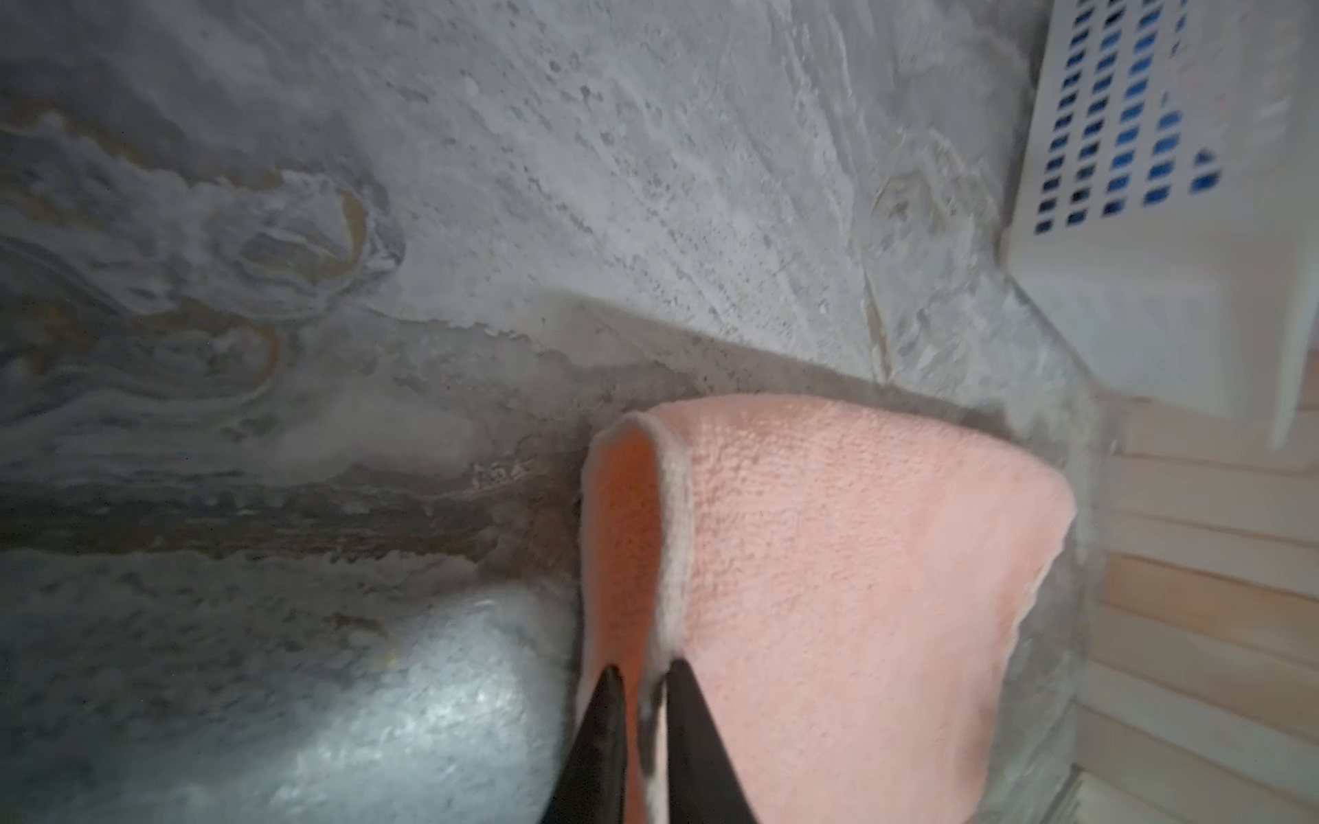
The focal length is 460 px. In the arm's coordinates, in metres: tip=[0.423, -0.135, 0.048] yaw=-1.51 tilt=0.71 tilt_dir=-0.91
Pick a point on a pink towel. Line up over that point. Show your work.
Pink towel: pixel (821, 547)
Spot straight below the gripper: (585, 637)
Error right in the image ≈ 0.089 m
Error up in the image ≈ 0.005 m
Image right, in the arm's axes = (cos(yaw), sin(yaw)) = (cos(-1.51), sin(-1.51)) = (0.061, -0.998)
Image up, in the arm's axes = (-sin(yaw), cos(yaw)) = (0.998, 0.061)
Move = error right × image right + error up × image up = 0.089 × (0.061, -0.998) + 0.005 × (0.998, 0.061) = (0.010, -0.089) m
Target = tip + move = (0.423, -0.135) + (0.010, -0.089) = (0.433, -0.224) m
Distance to move = √(0.010² + (-0.089)²) = 0.090 m
Lined up already (within 0.02 m)? 0.090 ≥ 0.02, so no
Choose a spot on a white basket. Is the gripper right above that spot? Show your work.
White basket: pixel (1161, 250)
Spot straight below the gripper: (585, 637)
Error right in the image ≈ 0.251 m
Error up in the image ≈ 0.111 m
Image right, in the arm's axes = (cos(yaw), sin(yaw)) = (cos(-1.51), sin(-1.51)) = (0.061, -0.998)
Image up, in the arm's axes = (-sin(yaw), cos(yaw)) = (0.998, 0.061)
Move = error right × image right + error up × image up = 0.251 × (0.061, -0.998) + 0.111 × (0.998, 0.061) = (0.126, -0.244) m
Target = tip + move = (0.423, -0.135) + (0.126, -0.244) = (0.549, -0.379) m
Distance to move = √(0.126² + (-0.244)²) = 0.275 m
Lined up (within 0.02 m)? 0.275 ≥ 0.02, so no
